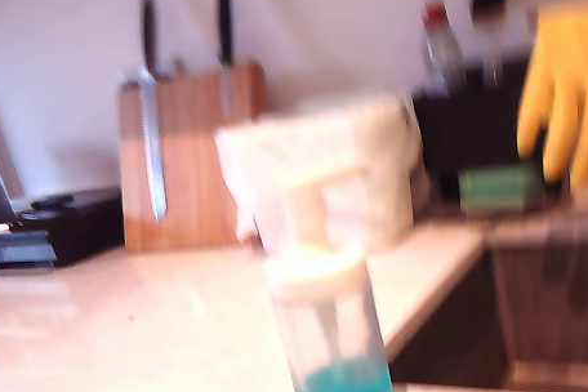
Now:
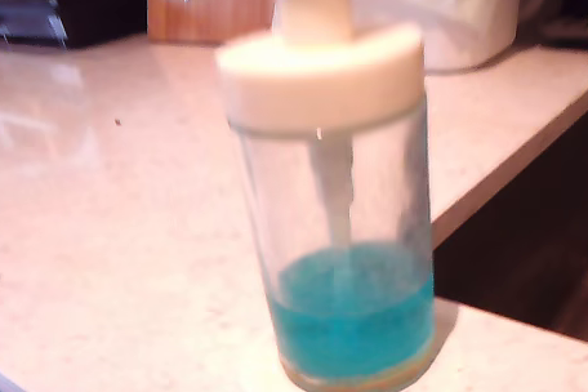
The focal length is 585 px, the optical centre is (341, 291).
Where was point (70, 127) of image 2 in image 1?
[89, 327]
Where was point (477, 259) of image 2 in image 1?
[415, 376]
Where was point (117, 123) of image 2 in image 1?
[130, 319]
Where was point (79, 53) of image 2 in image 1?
[65, 270]
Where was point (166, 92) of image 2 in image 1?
[157, 291]
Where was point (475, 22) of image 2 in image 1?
[384, 217]
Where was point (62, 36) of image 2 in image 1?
[52, 258]
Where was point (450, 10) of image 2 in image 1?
[366, 211]
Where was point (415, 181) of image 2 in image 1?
[368, 319]
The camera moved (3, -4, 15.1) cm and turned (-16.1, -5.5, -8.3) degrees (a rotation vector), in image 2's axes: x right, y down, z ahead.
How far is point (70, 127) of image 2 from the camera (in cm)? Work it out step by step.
Same point in image 1: (89, 327)
Lens distortion: small
Without the rotation = (89, 327) rotated by (16.1, 5.5, 8.3) degrees = (156, 130)
Parallax in x = 156 - 70 = 86 px
Pixels from centre = 156 - 341 = -185 px
Depth = (focal length * move right - pixels from centre * move ahead) / parallax = (585 * 3 - (-185) * 15.1) / 86 = (1755 - (-2793.5)) / 86 = 4548.5 / 86 = 52.9 cm
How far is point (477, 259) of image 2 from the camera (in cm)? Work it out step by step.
Same point in image 1: (415, 376)
Lens distortion: small
Without the rotation = (415, 376) rotated by (16.1, 5.5, 8.3) degrees = (471, 225)
Parallax in y = 225 - 259 = -34 px
Pixels from centre = 225 - 291 = -66 px
Depth = (focal length * move down - pixels from centre * move ahead) / parallax = (585 * (-4) - (-66) * 15.1) / (-34) = (-2340 - (-996.6)) / (-34) = -1343.4 / (-34) = 39.5 cm
